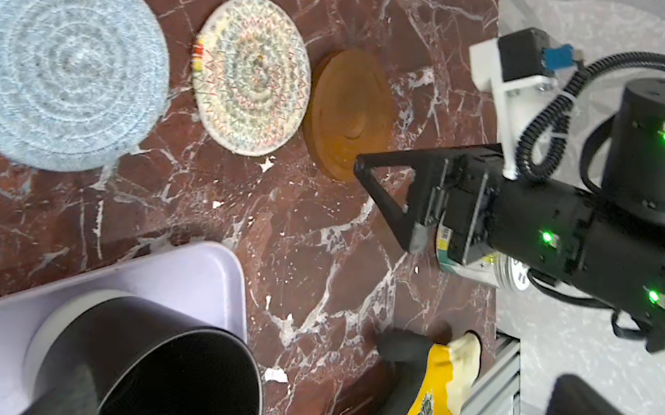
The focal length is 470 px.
What's the range from the camera to point (137, 165)? 0.287m
What's the range from the camera to the grey-blue braided coaster near (63, 65)? 0.241m
What's the range from the camera to point (213, 32)? 0.302m
What's the range from the camera to point (179, 390)? 0.279m
What's the range from the camera to point (538, 89)? 0.307m
What's the range from the camera to point (659, 132)? 0.237m
If you measured from the camera, would point (450, 101) or point (560, 17) be closer? Point (450, 101)
